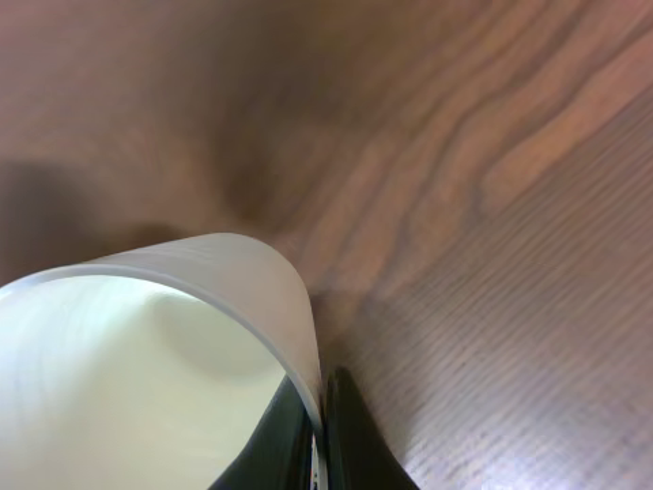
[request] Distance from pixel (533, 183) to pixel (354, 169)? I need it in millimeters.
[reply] Straight line: 84 millimeters.
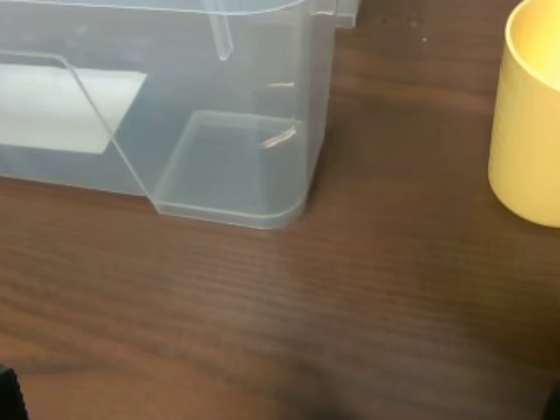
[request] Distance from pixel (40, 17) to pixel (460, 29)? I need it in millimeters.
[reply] Straight line: 263 millimeters.
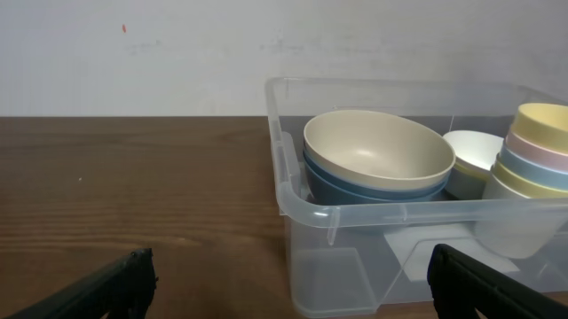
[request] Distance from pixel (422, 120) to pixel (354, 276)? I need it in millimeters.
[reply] Straight line: 322 millimeters.
